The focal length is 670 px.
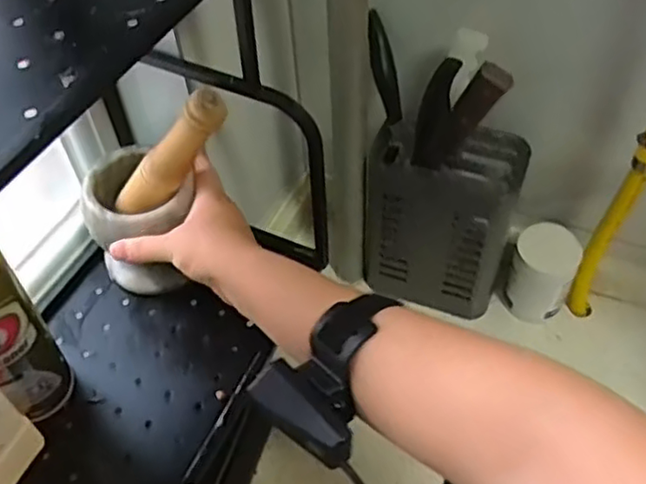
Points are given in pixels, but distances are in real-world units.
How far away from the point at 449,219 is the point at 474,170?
0.178 ft

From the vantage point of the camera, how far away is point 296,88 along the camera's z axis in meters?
0.75

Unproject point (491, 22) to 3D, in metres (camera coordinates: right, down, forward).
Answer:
(0.163, -0.213, 0.647)

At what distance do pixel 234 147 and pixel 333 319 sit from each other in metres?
0.32

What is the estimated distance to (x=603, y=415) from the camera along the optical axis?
316mm

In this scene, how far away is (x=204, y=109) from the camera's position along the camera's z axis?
50.8 cm

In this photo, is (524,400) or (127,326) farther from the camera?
(127,326)

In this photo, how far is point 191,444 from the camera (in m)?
0.55

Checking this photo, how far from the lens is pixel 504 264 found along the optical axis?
73.6 cm

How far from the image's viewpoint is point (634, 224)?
91.0 cm

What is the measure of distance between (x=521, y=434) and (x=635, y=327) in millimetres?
503

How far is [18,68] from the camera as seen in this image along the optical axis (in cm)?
37.0

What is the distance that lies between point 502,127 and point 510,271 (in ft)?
0.55

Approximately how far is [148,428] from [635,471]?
15.53 inches

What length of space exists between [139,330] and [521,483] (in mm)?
402

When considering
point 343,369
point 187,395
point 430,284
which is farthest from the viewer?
point 430,284

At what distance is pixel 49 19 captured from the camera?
399 mm

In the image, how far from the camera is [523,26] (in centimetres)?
62.1

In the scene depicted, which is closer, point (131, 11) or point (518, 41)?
point (131, 11)

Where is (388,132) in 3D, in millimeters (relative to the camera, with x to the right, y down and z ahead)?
(67, -112, 679)

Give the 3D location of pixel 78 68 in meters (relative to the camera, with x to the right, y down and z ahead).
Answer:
(-0.135, -0.096, 0.371)

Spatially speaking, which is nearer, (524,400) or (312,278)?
(524,400)

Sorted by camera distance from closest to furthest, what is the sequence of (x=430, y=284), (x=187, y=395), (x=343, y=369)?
(x=343, y=369), (x=187, y=395), (x=430, y=284)
